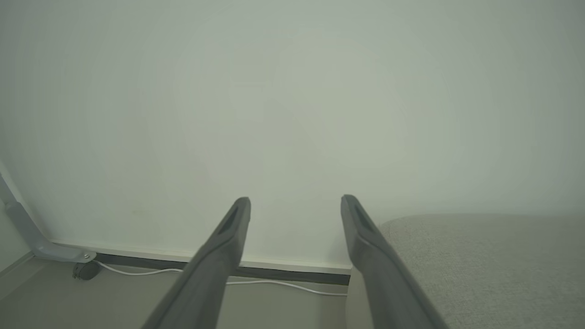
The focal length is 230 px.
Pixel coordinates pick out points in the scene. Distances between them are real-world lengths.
So how far is point 315,161 from point 173,11?
37.2 cm
So how far is point 290,136 from point 253,124?
7.9 cm
So how far is point 101,87 from point 318,283?
71.4 cm
So how much further back is point 318,283 than point 489,276, then?
42.0 cm
Estimate depth: point 315,161.
48.6 cm
